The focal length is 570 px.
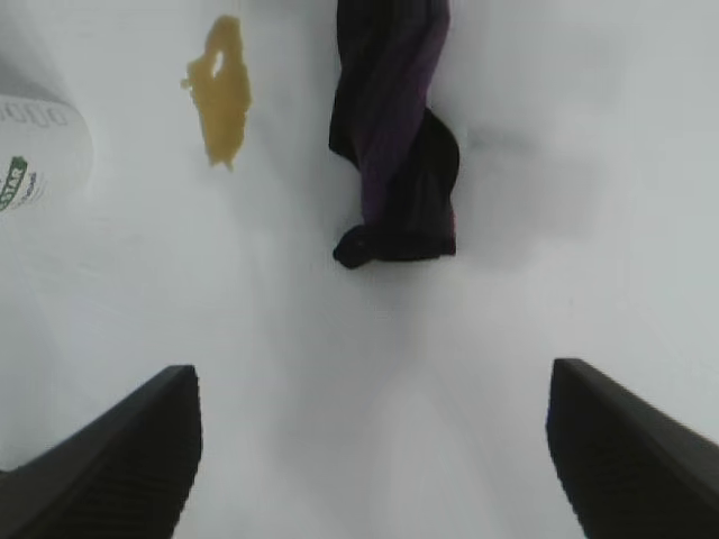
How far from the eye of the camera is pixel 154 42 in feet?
1.053

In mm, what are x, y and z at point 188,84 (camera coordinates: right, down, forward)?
(-95, -94, 315)

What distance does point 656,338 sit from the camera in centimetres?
23.7

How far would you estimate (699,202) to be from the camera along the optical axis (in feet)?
0.726

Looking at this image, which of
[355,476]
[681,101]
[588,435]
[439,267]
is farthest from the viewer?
[355,476]

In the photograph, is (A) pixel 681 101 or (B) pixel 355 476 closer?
(A) pixel 681 101

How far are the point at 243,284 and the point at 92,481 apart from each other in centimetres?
24.9

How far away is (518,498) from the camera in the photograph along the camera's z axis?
0.278 meters

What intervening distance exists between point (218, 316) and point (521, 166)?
0.192 metres

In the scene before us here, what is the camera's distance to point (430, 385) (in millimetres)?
286

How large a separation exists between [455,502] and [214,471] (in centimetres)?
15.7

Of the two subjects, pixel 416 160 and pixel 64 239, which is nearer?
pixel 416 160

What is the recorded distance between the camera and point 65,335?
40.0cm

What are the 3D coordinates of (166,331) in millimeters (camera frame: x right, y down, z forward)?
(-121, 46, 358)

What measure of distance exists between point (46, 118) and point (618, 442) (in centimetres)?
34.3

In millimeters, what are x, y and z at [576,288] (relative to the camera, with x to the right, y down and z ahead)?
(91, 13, 247)

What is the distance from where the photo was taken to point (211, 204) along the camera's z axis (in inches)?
12.75

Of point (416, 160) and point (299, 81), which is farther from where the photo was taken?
point (299, 81)

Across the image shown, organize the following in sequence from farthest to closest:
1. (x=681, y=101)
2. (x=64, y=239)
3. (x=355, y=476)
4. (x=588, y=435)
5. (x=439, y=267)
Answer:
(x=64, y=239)
(x=355, y=476)
(x=439, y=267)
(x=681, y=101)
(x=588, y=435)

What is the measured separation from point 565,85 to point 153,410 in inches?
7.95

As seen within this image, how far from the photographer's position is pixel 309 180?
0.961 feet

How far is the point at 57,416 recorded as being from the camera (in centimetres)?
42.2

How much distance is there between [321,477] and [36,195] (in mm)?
229
